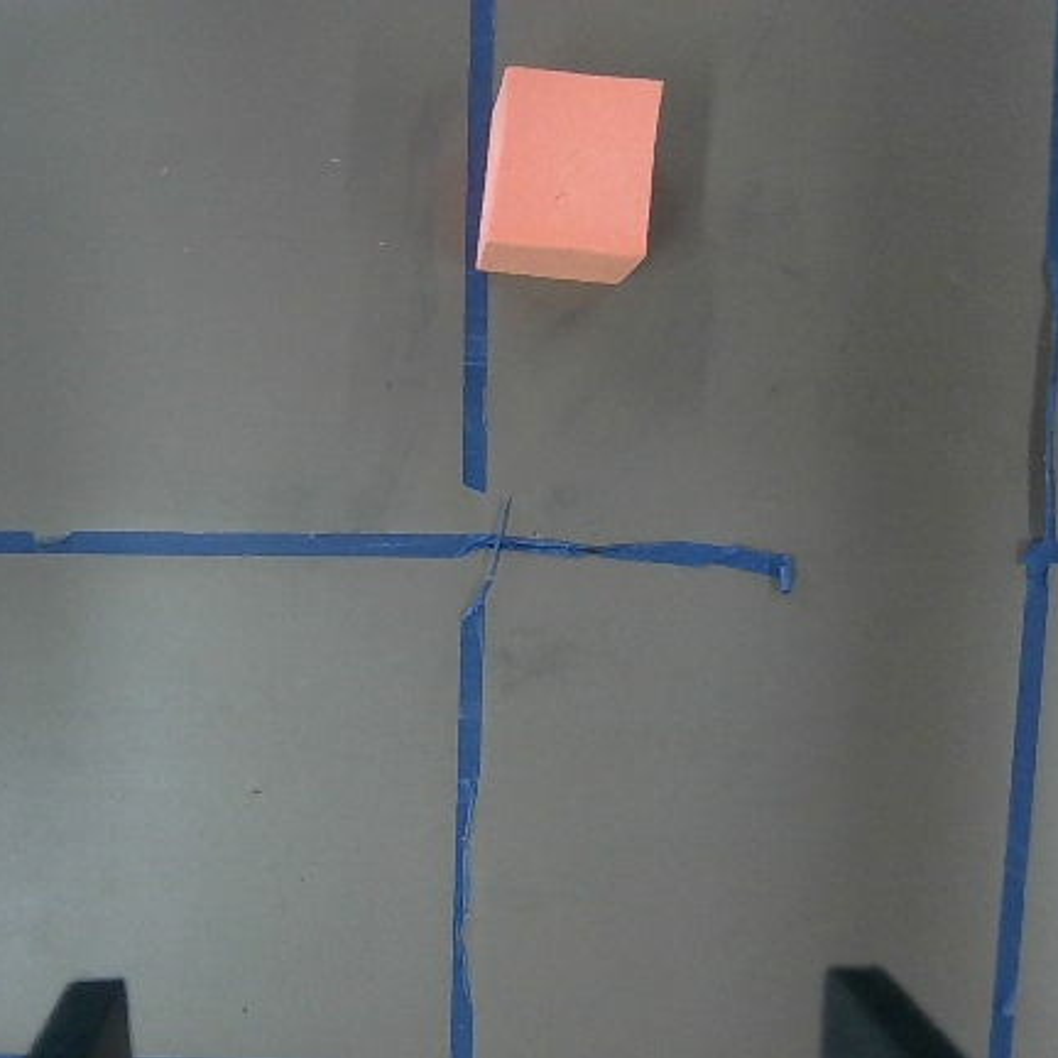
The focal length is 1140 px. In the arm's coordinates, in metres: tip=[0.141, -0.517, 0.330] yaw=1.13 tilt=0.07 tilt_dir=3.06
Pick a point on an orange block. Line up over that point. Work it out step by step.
Orange block: at (571, 135)
Where the gripper would land: (438, 694)
Error right in the image ≈ 0.053 m
Error up in the image ≈ 0.212 m
Image right, in the arm's axes = (cos(yaw), sin(yaw)) = (cos(1.13), sin(1.13)) = (0.427, 0.904)
Image up, in the arm's axes = (-sin(yaw), cos(yaw)) = (-0.904, 0.427)
Move = error right × image right + error up × image up = 0.053 × (0.427, 0.904) + 0.212 × (-0.904, 0.427) = (-0.169, 0.138) m
Target = tip + move = (0.141, -0.517) + (-0.169, 0.138) = (-0.028, -0.379) m
Length of the move = √((-0.169)² + 0.138²) = 0.218 m
Already lined up (within 0.02 m)? 0.218 ≥ 0.02, so no
